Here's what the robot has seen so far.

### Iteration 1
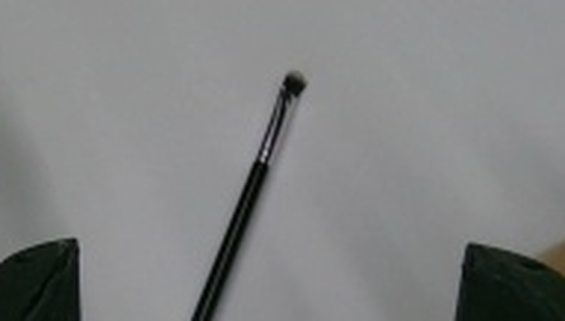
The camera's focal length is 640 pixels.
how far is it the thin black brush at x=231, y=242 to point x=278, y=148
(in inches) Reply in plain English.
The straight-line distance between the thin black brush at x=231, y=242 and point x=278, y=148 is 2.0 inches.

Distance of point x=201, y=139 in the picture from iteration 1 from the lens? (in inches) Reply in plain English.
Point x=201, y=139 in the picture from iteration 1 is at a depth of 11.1 inches.

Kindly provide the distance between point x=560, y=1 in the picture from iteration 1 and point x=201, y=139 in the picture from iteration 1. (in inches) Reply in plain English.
Point x=201, y=139 in the picture from iteration 1 lies at a distance from point x=560, y=1 in the picture from iteration 1 of about 7.4 inches.


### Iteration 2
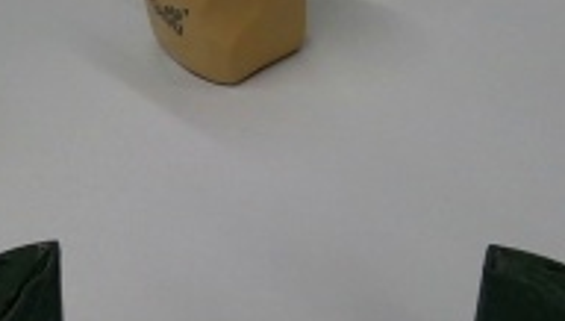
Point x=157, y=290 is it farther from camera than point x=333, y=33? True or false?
False

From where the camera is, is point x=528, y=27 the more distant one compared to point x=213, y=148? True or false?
True

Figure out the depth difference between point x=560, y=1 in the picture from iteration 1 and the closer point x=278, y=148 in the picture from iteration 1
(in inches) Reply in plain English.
Point x=560, y=1 in the picture from iteration 1 is more remote from the camera than point x=278, y=148 in the picture from iteration 1 by 2.2 inches.

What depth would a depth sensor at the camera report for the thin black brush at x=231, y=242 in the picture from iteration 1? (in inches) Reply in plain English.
The depth at the thin black brush at x=231, y=242 in the picture from iteration 1 is 9.8 inches.

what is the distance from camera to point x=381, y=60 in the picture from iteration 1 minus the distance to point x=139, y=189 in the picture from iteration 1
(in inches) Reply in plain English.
From the camera, point x=381, y=60 in the picture from iteration 1 is more distant than point x=139, y=189 in the picture from iteration 1 by 1.8 inches.

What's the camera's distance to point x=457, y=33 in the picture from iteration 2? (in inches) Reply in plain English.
The distance from the camera to point x=457, y=33 in the picture from iteration 2 comes out to 13.0 inches.

